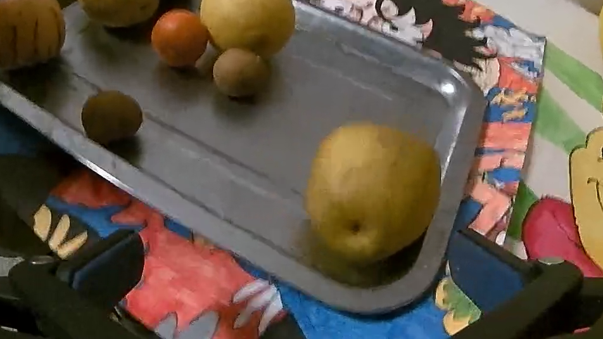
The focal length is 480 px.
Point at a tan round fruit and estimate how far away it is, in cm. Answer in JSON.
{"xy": [246, 12], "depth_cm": 26.1}
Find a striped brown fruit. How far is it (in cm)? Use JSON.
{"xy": [25, 23], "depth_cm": 22.9}
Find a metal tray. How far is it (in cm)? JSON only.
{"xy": [225, 166], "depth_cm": 23.1}
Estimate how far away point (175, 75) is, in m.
0.274
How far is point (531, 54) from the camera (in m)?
0.357
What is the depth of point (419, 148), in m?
0.182
